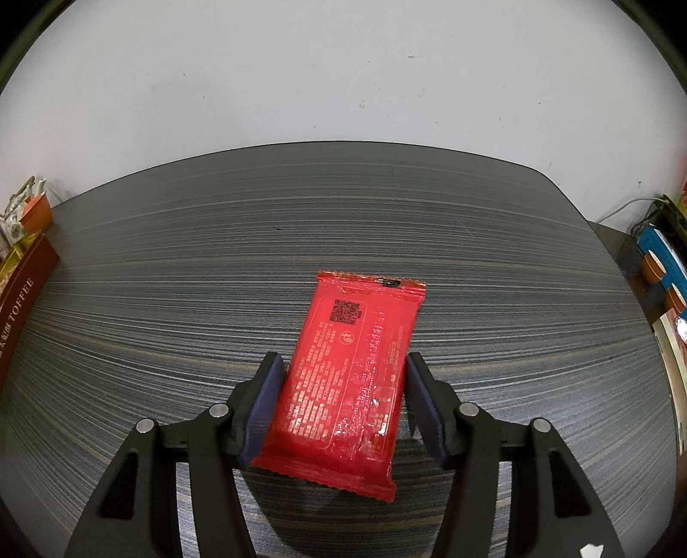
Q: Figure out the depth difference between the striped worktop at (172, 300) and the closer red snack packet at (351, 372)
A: 48 mm.
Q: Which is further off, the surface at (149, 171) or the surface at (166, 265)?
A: The surface at (149, 171).
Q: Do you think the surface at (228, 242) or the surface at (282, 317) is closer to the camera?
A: The surface at (282, 317).
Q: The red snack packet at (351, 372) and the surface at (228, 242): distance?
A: 140 mm.
